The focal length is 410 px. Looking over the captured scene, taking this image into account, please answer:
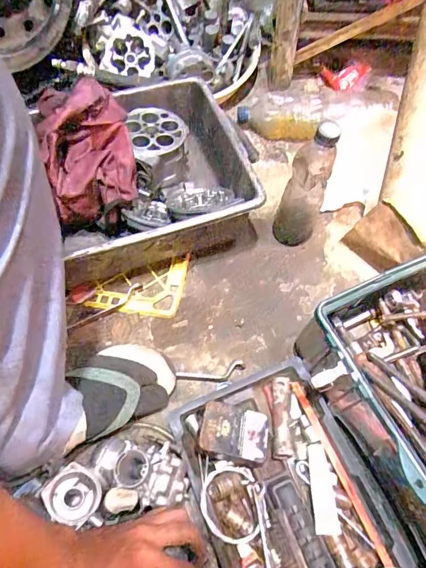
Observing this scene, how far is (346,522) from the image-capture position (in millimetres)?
530

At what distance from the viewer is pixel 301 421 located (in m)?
0.585

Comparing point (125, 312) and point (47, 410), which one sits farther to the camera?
point (125, 312)

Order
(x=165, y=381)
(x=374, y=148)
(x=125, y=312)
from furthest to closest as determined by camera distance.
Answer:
(x=374, y=148) > (x=125, y=312) > (x=165, y=381)

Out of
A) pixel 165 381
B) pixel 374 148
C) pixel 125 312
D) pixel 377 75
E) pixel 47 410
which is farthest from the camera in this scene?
pixel 377 75

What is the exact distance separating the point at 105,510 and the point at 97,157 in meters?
0.484

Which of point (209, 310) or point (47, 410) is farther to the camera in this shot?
point (209, 310)

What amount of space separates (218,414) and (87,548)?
212 millimetres

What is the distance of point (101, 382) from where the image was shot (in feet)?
1.834

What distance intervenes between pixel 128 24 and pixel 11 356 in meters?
0.713

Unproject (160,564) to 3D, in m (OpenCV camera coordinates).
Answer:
(-0.050, 0.266, 0.391)

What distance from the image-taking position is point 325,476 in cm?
53.9

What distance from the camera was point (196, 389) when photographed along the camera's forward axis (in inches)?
24.58

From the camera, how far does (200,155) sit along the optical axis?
783mm

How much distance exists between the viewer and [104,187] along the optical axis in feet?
2.101

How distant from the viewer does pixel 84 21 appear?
89.1 cm

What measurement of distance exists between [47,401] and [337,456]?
14.89 inches

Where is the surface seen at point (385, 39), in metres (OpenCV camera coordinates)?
(0.367, -0.522, 0.878)

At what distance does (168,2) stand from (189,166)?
41.2cm

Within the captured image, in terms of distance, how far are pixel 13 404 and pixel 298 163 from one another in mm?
482

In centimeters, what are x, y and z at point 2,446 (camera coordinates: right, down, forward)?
(-22.2, 17.1, 43.3)

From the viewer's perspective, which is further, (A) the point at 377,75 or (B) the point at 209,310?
(A) the point at 377,75

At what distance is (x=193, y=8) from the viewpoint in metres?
0.933
